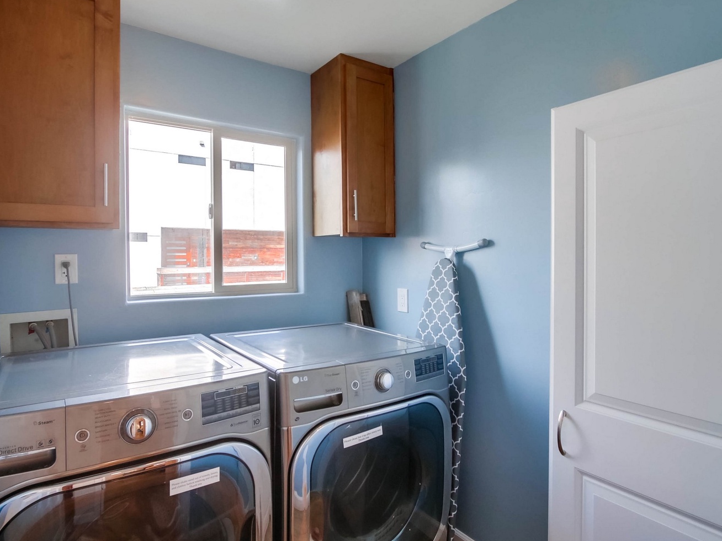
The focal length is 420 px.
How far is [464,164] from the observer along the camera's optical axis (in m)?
2.02

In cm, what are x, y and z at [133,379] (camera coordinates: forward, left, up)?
(124, 70, -33)

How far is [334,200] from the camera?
2240mm

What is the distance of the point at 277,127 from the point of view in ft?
7.61

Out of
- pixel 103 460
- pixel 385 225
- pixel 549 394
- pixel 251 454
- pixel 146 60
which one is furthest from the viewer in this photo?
pixel 385 225

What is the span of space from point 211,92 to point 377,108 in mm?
871

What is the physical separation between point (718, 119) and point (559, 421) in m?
0.88

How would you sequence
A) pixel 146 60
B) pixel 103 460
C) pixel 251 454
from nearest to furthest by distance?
pixel 103 460 < pixel 251 454 < pixel 146 60

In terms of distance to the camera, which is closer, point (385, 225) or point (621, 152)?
point (621, 152)

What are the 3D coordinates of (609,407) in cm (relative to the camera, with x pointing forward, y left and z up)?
(122, -70, -39)

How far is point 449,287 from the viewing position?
199 cm

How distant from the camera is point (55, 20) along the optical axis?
1.42 meters

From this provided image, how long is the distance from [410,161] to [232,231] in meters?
1.05

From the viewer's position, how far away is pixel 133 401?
1085mm

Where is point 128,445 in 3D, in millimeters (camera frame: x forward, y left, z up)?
(1065, 616, -463)

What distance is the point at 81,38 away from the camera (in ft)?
4.79

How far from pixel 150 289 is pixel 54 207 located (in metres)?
0.67

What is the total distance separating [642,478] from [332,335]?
1300 millimetres

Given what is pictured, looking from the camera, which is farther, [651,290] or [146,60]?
[146,60]

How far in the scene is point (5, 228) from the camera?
1.61 m

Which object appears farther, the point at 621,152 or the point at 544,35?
the point at 544,35

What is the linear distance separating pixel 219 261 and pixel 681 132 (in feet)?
6.30

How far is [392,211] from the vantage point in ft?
7.83
